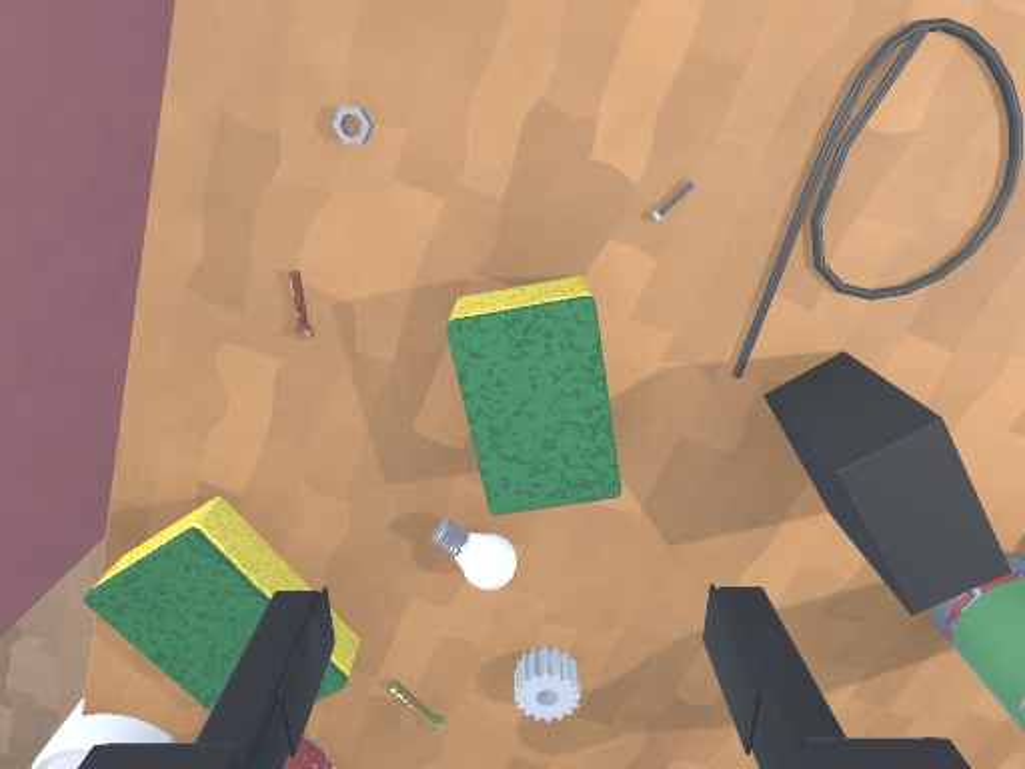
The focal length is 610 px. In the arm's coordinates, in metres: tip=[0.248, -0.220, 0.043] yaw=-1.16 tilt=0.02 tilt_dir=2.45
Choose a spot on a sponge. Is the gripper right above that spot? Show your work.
Sponge: pixel (535, 395)
Spot straight below the gripper: (521, 379)
Gap right in the image ≈ 0.006 m
Gap up in the image ≈ -0.007 m
Image right, in the arm's axes = (cos(yaw), sin(yaw)) = (cos(-1.16), sin(-1.16)) = (0.399, -0.917)
Image up, in the arm's axes = (-sin(yaw), cos(yaw)) = (0.917, 0.399)
Move = gap right · image right + gap up · image up = 0.006 · (0.399, -0.917) + (-0.007) · (0.917, 0.399) = (-0.004, -0.008) m
Goal = tip + move = (0.248, -0.220) + (-0.004, -0.008) = (0.244, -0.228) m
Length of the move = √((-0.004)² + (-0.008)²) = 0.009 m
Lined up (within 0.02 m)? 0.009 < 0.02, so yes
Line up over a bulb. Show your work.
Bulb: pixel (479, 553)
Spot straight below the gripper: (521, 379)
Gap right in the image ≈ -0.021 m
Gap up in the image ≈ -0.098 m
Image right, in the arm's axes = (cos(yaw), sin(yaw)) = (cos(-1.16), sin(-1.16)) = (0.399, -0.917)
Image up, in the arm's axes = (-sin(yaw), cos(yaw)) = (0.917, 0.399)
Move = gap right · image right + gap up · image up = -0.021 · (0.399, -0.917) + (-0.098) · (0.917, 0.399) = (-0.098, -0.020) m
Goal = tip + move = (0.248, -0.220) + (-0.098, -0.020) = (0.150, -0.240) m
Length of the move = √((-0.098)² + (-0.020)²) = 0.100 m
Lined up already (within 0.02 m)? 0.100 ≥ 0.02, so no
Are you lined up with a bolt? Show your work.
Bolt: pixel (671, 203)
Spot straight below the gripper: (521, 379)
Gap right in the image ≈ 0.061 m
Gap up in the image ≈ 0.063 m
Image right, in the arm's axes = (cos(yaw), sin(yaw)) = (cos(-1.16), sin(-1.16)) = (0.399, -0.917)
Image up, in the arm's axes = (-sin(yaw), cos(yaw)) = (0.917, 0.399)
Move = gap right · image right + gap up · image up = 0.061 · (0.399, -0.917) + 0.063 · (0.917, 0.399) = (0.082, -0.031) m
Goal = tip + move = (0.248, -0.220) + (0.082, -0.031) = (0.330, -0.251) m
Length of the move = √(0.082² + (-0.031)²) = 0.088 m
Lined up (within 0.02 m)? 0.088 ≥ 0.02, so no
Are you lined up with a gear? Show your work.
Gear: pixel (547, 683)
Spot straight below the gripper: (521, 379)
Gap right in the image ≈ 0.013 m
Gap up in the image ≈ -0.186 m
Image right, in the arm's axes = (cos(yaw), sin(yaw)) = (cos(-1.16), sin(-1.16)) = (0.399, -0.917)
Image up, in the arm's axes = (-sin(yaw), cos(yaw)) = (0.917, 0.399)
Move = gap right · image right + gap up · image up = 0.013 · (0.399, -0.917) + (-0.186) · (0.917, 0.399) = (-0.165, -0.086) m
Goal = tip + move = (0.248, -0.220) + (-0.165, -0.086) = (0.083, -0.306) m
Length of the move = √((-0.165)² + (-0.086)²) = 0.186 m
Lined up (within 0.02 m)? 0.186 ≥ 0.02, so no
